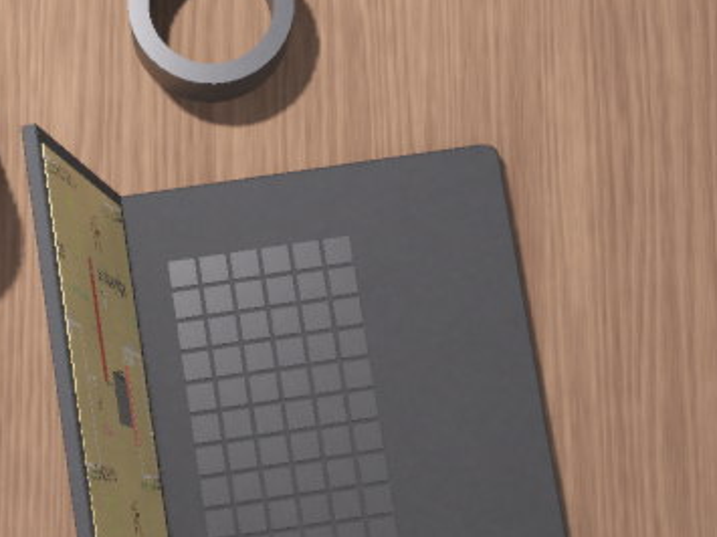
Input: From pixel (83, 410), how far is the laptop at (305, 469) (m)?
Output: 0.23
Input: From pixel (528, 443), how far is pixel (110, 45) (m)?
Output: 0.35
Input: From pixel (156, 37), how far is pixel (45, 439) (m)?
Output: 0.25
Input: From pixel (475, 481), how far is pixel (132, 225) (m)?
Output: 0.26
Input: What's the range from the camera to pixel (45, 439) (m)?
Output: 1.25
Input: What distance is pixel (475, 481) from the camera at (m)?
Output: 1.26
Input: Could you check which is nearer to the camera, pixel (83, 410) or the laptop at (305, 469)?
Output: pixel (83, 410)
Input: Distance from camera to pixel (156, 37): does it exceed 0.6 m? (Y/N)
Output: Y
